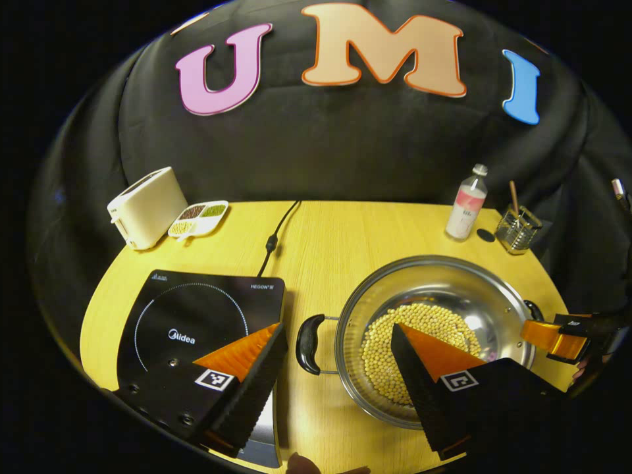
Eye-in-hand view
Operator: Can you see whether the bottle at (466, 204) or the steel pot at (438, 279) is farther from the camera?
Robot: Looks like the bottle.
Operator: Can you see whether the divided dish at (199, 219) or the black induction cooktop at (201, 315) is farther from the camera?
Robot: Looks like the divided dish.
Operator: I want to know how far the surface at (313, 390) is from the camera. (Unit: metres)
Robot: Estimated at 0.192 metres.
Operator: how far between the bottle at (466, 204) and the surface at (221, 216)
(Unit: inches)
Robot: Best guess: 21.6 inches.
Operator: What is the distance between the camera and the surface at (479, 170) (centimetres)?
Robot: Close to 28.0 centimetres.
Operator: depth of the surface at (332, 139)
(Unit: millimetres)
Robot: That's 418 millimetres.
